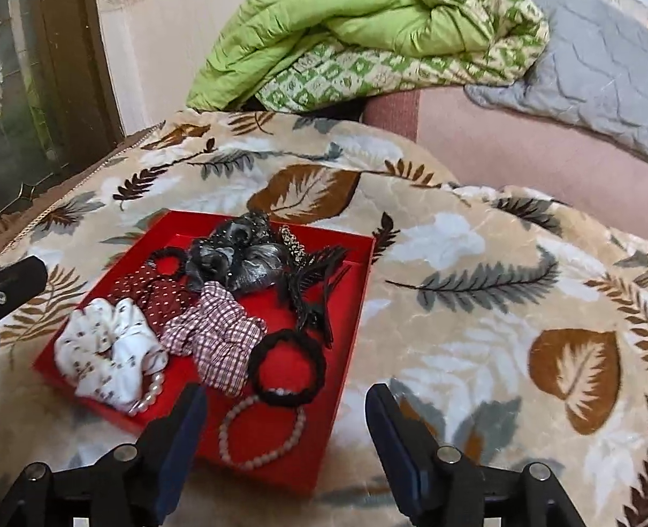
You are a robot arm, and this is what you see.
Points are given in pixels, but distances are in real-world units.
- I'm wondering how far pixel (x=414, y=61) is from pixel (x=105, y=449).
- Estimated: 630 mm.
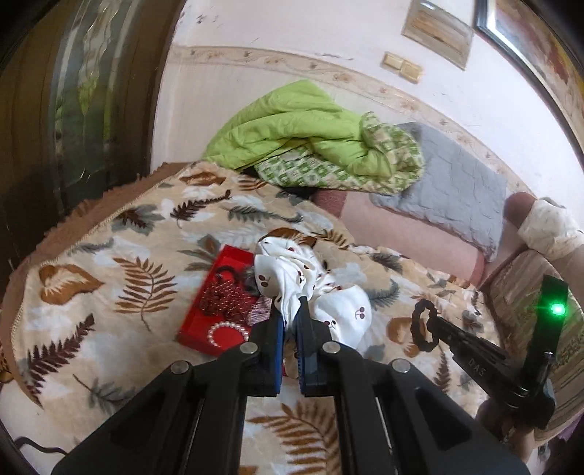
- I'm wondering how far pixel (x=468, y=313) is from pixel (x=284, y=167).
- Estimated: 837 mm.
